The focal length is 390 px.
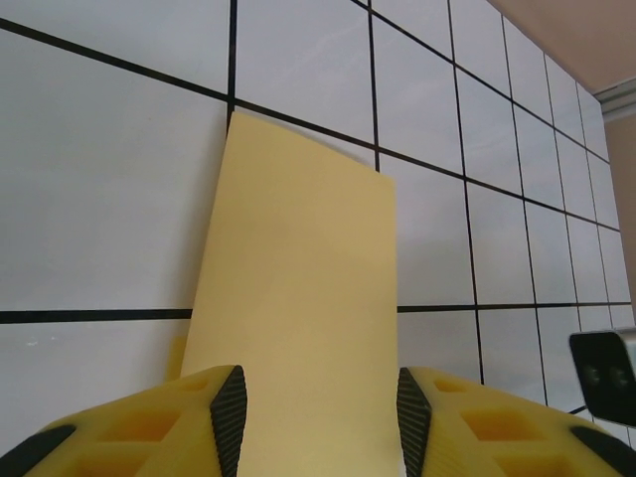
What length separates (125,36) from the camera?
16.1 centimetres

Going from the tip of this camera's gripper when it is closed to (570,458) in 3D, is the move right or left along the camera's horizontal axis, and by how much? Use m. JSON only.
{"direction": "right", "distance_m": 0.035}

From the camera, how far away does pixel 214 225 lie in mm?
170

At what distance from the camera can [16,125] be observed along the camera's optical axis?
0.13 meters

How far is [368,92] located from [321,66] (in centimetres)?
3.9

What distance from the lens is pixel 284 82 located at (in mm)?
209

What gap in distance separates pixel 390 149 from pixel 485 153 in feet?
0.42

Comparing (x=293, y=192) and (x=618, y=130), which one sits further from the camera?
(x=618, y=130)

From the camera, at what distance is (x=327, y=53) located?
233 millimetres

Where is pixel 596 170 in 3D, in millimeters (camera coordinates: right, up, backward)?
(378, 95, -524)

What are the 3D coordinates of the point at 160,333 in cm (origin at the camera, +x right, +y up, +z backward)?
(-6.0, -3.6, -15.2)

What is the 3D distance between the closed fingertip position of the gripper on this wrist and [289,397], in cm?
9.4

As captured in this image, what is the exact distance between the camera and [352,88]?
0.24 metres

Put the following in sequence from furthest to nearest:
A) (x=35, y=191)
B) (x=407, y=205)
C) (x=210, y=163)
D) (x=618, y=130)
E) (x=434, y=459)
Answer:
(x=618, y=130), (x=407, y=205), (x=210, y=163), (x=35, y=191), (x=434, y=459)

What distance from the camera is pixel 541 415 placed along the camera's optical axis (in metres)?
0.07

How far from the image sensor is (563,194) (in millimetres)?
436

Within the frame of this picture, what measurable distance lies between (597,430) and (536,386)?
0.32m

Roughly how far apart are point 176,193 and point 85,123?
1.61 inches

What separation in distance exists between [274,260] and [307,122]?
0.08m

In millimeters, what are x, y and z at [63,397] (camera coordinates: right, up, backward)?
(-84, -52, -130)

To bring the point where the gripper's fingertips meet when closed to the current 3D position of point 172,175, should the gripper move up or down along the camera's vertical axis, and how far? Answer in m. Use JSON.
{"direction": "up", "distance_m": 0.062}

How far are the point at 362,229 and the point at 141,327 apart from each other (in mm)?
127

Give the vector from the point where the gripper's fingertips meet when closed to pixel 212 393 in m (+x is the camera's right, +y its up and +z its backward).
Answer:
(-0.021, 0.005, 0.018)

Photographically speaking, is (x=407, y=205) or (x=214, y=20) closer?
(x=214, y=20)

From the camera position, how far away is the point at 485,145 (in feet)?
1.11

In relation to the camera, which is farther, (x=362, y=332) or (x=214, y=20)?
(x=362, y=332)

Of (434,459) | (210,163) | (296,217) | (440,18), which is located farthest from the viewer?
(440,18)
